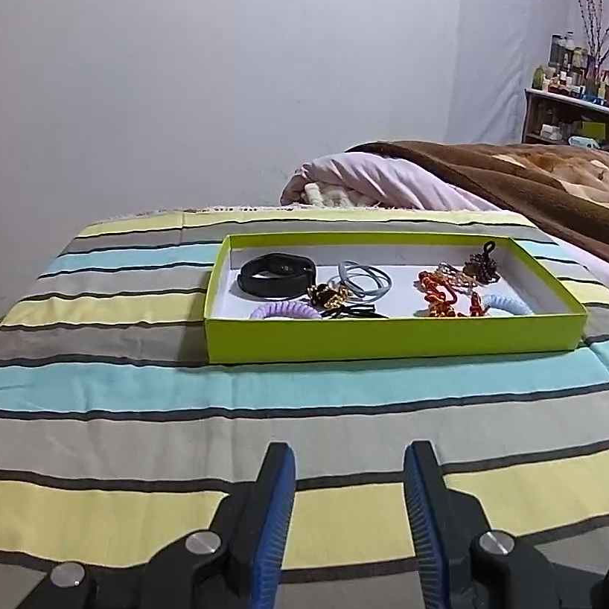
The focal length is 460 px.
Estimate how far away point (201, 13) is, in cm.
104.4
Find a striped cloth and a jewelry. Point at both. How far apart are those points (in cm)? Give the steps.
Striped cloth: pixel (91, 435), depth: about 23.1 cm
Jewelry: pixel (293, 273), depth: about 39.1 cm
Gap in the image plane: about 15.1 cm
Depth gap = 39.1 - 23.1 = 16.0 cm
Distance = sqrt(gap in the image plane^2 + depth gap^2) = sqrt(15.1^2 + 16.0^2) = 22.0 cm
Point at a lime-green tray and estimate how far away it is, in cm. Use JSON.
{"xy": [235, 337], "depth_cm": 28.4}
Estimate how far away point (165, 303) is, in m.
0.357
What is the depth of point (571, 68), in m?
2.112
